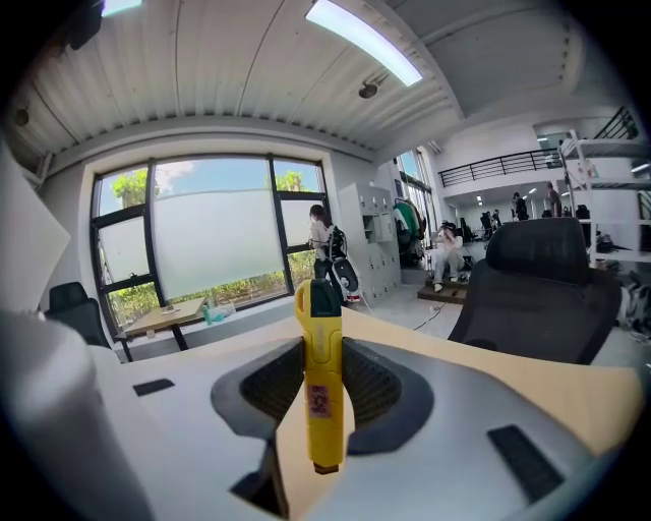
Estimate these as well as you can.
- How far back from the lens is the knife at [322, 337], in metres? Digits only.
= 0.103
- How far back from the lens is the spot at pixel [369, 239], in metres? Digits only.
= 2.275
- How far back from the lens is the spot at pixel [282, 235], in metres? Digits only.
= 2.205
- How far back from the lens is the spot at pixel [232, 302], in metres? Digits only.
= 1.899
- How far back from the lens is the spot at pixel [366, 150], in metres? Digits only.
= 2.668
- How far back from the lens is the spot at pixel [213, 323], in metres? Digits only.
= 1.521
